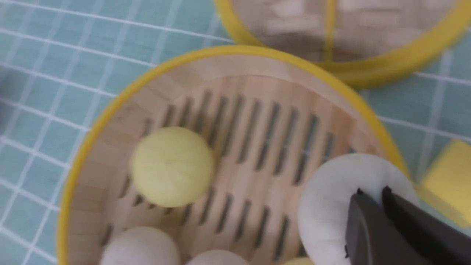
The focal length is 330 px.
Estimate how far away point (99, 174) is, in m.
0.247
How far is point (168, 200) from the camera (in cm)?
21.8
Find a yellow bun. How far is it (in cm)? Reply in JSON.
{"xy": [172, 161], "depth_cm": 21.5}
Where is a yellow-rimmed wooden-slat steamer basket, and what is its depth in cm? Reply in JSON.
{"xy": [278, 117], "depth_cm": 23.5}
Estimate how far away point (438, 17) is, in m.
0.225
